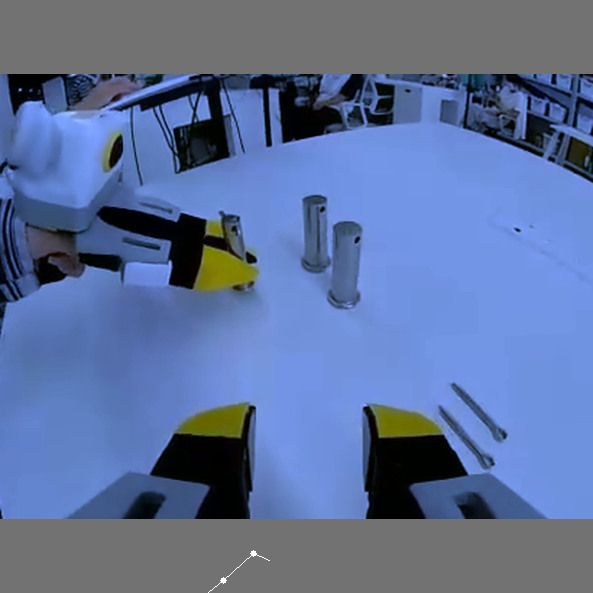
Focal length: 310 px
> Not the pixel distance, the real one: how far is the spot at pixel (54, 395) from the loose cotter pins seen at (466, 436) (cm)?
28.5cm
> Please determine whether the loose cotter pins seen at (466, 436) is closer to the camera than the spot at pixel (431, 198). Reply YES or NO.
YES
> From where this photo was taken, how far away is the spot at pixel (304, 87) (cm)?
206.2cm
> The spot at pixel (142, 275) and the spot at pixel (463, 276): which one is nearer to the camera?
The spot at pixel (142, 275)
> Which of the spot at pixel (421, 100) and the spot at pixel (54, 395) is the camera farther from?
The spot at pixel (421, 100)
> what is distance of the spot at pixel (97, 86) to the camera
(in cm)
36.1cm
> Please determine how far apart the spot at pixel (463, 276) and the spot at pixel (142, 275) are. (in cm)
26.2cm
